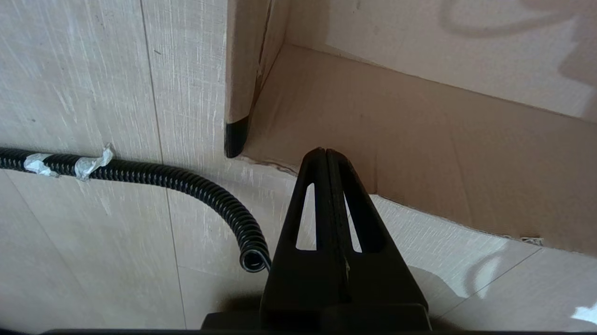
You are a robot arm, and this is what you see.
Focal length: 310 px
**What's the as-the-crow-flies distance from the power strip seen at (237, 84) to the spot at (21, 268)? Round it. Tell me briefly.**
I don't see any power strip in this image.

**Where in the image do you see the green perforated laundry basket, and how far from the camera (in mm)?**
I'd need a view that shows the green perforated laundry basket, and this one doesn't.

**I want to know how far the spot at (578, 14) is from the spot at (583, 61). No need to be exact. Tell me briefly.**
Somewhere around 34 millimetres.

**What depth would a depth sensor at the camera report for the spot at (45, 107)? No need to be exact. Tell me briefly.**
I'd say 289 millimetres.

